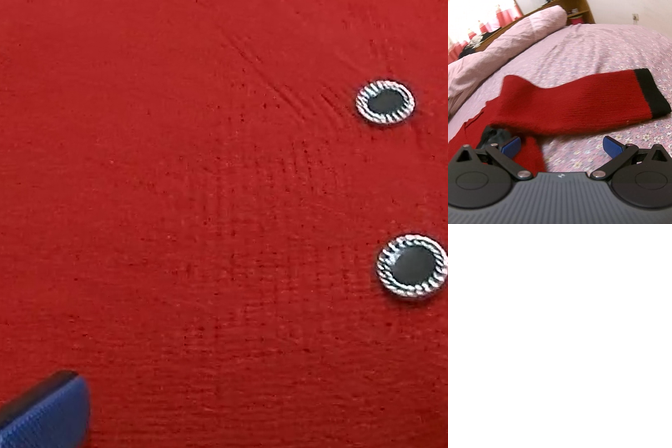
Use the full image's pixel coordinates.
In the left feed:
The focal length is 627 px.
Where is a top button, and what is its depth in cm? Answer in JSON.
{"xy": [385, 102], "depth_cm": 22.5}
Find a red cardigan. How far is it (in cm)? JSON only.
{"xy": [144, 177], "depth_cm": 20.1}
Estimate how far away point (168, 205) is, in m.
0.195
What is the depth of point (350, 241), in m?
0.189
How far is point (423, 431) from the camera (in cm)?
16.4
